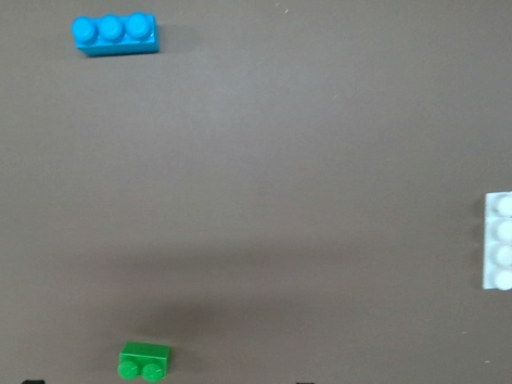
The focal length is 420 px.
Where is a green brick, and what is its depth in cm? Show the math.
Position in the image: (145, 360)
Endpoints: (120, 358), (167, 365)
Size in pixels = sqrt((167 - 120)**2 + (365 - 358)**2) = 48 px
Physical size ~ 6.3 cm
Depth = focal length * physical size / size in pixels = 420 * 6.3 / 48 = 55.1 cm
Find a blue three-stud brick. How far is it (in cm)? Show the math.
Position in the image: (112, 35)
Endpoints: (74, 37), (157, 31)
Size in pixels = sqrt((157 - 74)**2 + (37 - 31)**2) = 83 px
Physical size ~ 9.6 cm
Depth = focal length * physical size / size in pixels = 420 * 9.6 / 83 = 48.6 cm
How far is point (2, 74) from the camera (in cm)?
53.6
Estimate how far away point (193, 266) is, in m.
0.568
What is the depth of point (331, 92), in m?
0.520
